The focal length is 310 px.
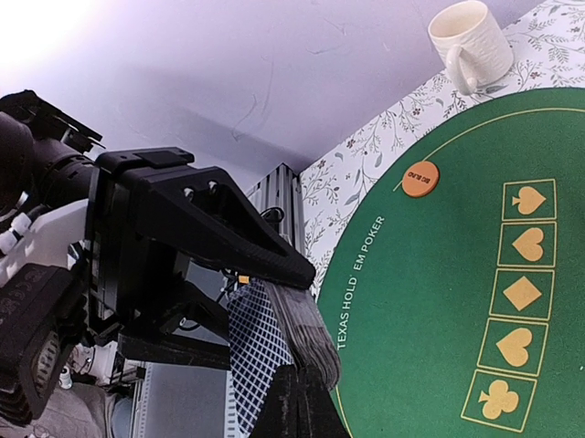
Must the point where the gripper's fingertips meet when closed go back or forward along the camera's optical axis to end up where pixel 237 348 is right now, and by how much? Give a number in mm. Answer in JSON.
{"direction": "forward", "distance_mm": 44}

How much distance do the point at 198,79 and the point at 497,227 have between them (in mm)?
498

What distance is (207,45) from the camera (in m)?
0.444

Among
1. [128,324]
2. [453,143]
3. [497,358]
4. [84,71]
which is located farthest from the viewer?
[84,71]

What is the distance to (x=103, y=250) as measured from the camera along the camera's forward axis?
0.395 ft

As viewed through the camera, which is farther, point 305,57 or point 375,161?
point 305,57

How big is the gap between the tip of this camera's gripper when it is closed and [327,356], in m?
0.017

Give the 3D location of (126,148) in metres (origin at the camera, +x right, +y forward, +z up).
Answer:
(-0.356, 0.588, 0.147)

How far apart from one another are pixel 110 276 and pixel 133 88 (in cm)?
50.0

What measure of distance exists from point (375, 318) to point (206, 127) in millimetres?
455

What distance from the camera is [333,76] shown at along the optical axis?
493mm

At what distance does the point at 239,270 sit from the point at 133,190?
53 mm

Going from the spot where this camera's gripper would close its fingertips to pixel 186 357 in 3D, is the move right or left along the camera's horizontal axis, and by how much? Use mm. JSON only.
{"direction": "left", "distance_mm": 54}

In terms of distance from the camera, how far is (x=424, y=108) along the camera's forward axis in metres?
0.404

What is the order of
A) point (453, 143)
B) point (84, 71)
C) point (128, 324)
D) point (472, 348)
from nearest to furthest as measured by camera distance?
1. point (128, 324)
2. point (472, 348)
3. point (453, 143)
4. point (84, 71)

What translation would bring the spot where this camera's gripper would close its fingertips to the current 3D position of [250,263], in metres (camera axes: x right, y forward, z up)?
(-0.018, 0.029, 0.034)

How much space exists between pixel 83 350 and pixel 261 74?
98.8cm

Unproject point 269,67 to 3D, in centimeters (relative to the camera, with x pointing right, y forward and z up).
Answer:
(-4.2, 48.0, 25.1)

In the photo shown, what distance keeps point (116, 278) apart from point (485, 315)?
271 mm

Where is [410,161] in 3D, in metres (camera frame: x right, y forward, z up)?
(0.149, 0.376, 0.071)

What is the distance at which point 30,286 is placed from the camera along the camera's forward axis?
0.238 ft

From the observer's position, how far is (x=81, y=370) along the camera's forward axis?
771 millimetres

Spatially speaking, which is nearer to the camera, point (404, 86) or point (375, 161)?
point (375, 161)

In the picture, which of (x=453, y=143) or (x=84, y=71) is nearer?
(x=453, y=143)

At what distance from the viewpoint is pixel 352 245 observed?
0.385 meters

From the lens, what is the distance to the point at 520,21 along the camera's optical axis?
322 mm

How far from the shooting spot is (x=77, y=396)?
72.6 centimetres
